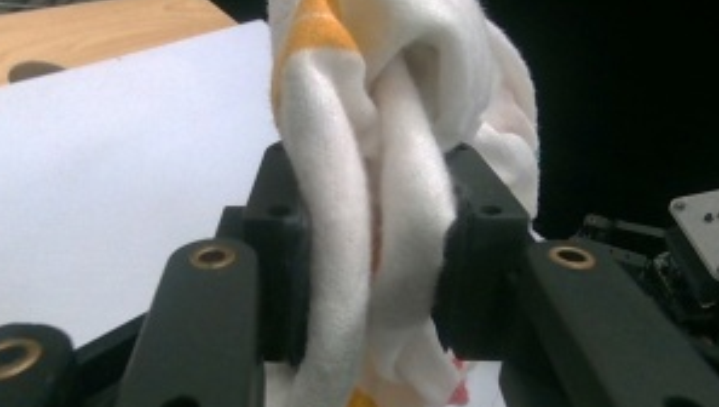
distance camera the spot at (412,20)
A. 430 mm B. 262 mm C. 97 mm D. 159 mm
C.

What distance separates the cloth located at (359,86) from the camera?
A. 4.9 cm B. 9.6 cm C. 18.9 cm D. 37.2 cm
B.

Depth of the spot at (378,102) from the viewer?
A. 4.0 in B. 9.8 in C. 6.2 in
A.

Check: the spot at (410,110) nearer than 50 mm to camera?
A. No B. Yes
A.

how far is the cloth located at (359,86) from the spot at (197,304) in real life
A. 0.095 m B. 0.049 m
B.

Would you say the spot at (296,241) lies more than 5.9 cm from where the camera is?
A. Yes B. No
A.

